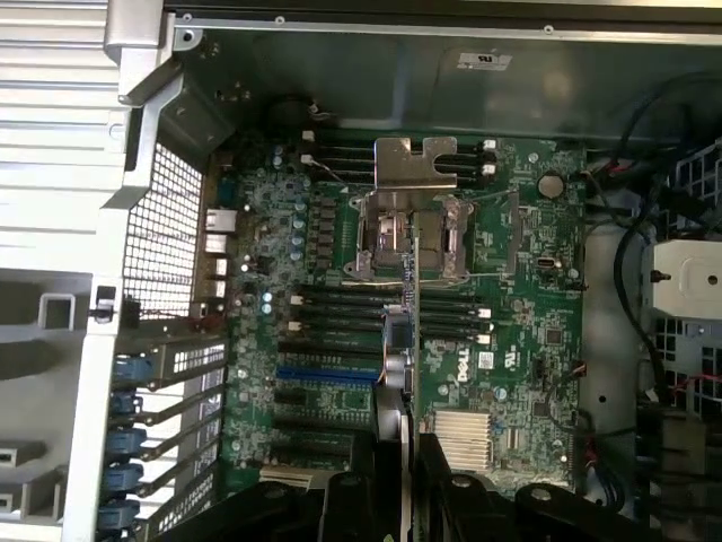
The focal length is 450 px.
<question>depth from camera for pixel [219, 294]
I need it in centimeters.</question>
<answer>36.2</answer>
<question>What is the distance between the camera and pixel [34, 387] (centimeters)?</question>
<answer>39.3</answer>
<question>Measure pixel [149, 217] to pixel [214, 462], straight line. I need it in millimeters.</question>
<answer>212</answer>
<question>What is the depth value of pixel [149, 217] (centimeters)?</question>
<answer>25.7</answer>
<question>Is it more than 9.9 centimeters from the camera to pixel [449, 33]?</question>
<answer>Yep.</answer>
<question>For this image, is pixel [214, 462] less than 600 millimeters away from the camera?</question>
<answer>Yep.</answer>
